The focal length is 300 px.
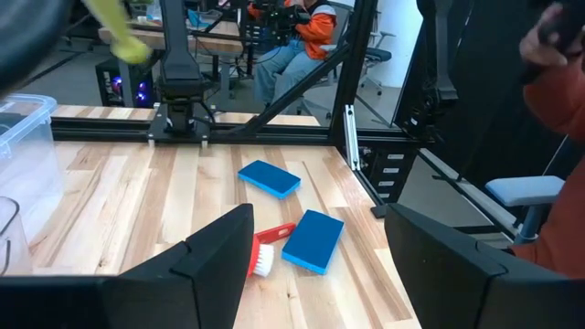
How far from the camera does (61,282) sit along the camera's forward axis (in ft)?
0.114

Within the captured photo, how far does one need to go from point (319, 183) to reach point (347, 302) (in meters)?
0.259

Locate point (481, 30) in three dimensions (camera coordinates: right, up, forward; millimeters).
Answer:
(1316, 964, 2064)

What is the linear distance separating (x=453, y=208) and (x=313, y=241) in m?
1.962

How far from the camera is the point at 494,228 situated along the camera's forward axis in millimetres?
1904

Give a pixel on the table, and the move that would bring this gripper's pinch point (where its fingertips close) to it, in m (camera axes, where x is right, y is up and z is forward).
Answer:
(196, 196), offset (-0.173, -0.030, 0.385)

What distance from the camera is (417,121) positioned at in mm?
764

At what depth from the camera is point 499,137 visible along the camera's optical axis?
201.8cm

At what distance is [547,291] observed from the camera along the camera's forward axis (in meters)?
0.046

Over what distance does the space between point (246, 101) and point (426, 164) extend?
69.86 inches

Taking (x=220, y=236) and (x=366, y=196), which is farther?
(x=366, y=196)

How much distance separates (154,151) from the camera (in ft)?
1.964

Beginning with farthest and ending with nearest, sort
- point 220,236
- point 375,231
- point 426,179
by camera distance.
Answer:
point 426,179
point 375,231
point 220,236

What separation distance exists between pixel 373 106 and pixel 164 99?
3.073 metres

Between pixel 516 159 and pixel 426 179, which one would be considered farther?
pixel 426 179

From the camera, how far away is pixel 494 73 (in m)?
2.006

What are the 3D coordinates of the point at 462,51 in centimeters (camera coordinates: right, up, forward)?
(127.1, 87.8, 222.5)

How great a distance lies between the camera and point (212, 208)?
472mm
